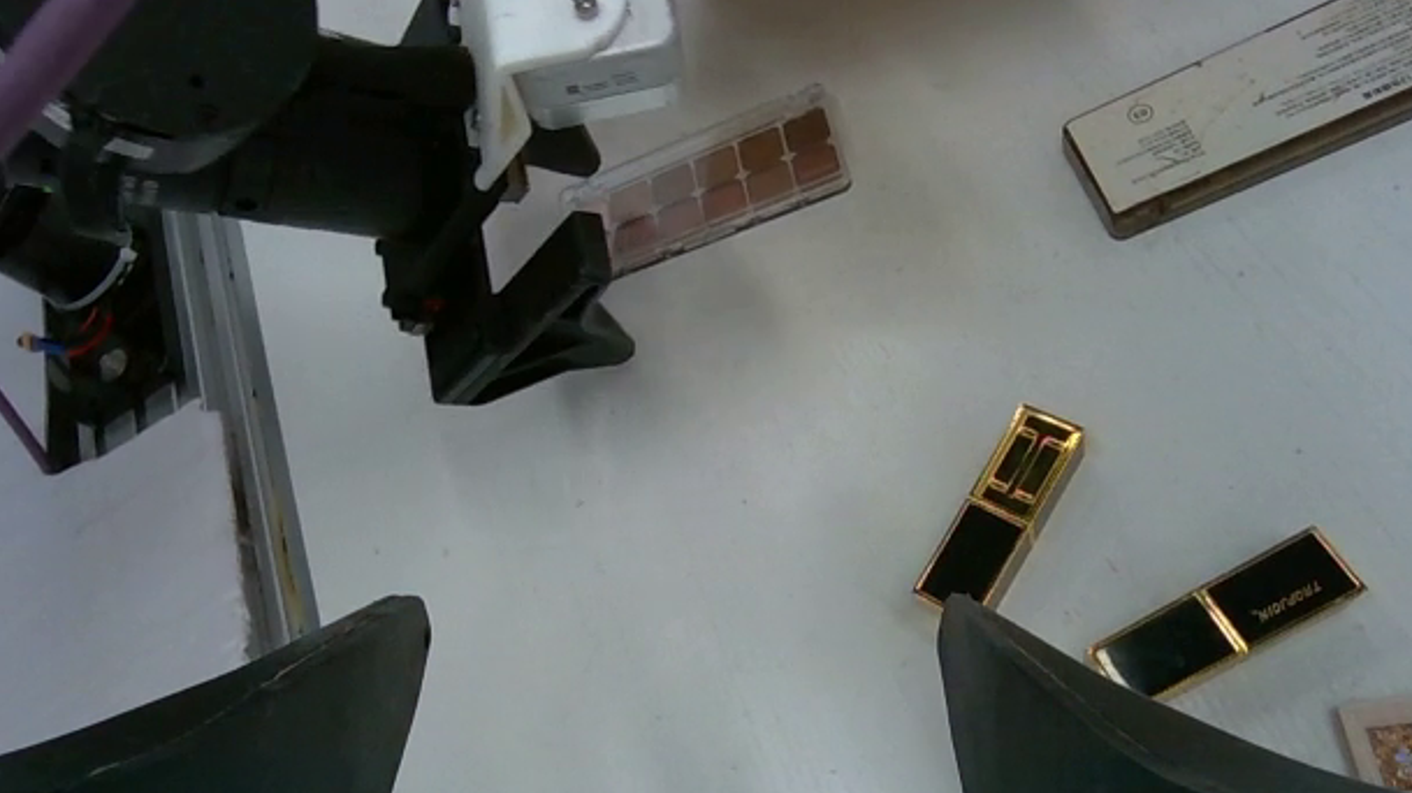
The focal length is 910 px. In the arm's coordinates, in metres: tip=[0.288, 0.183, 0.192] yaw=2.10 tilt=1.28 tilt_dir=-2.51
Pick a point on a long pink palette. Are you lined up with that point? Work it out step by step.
Long pink palette: pixel (773, 161)
Going straight down, the gripper lands at: (868, 755)
Gap right in the image: about -0.026 m
Gap up in the image: about 0.250 m
Image right, in the arm's axes = (cos(yaw), sin(yaw)) = (cos(2.10), sin(2.10)) = (-0.505, 0.863)
Image up, in the arm's axes = (-sin(yaw), cos(yaw)) = (-0.863, -0.505)
Move = gap right * image right + gap up * image up = -0.026 * (-0.505, 0.863) + 0.250 * (-0.863, -0.505) = (-0.203, -0.149) m
Goal = tip + move = (0.288, 0.183) + (-0.203, -0.149) = (0.085, 0.034) m
Length of the move = sqrt((-0.203)^2 + (-0.149)^2) = 0.252 m
Lined up (within 0.02 m)? 0.252 >= 0.02, so no
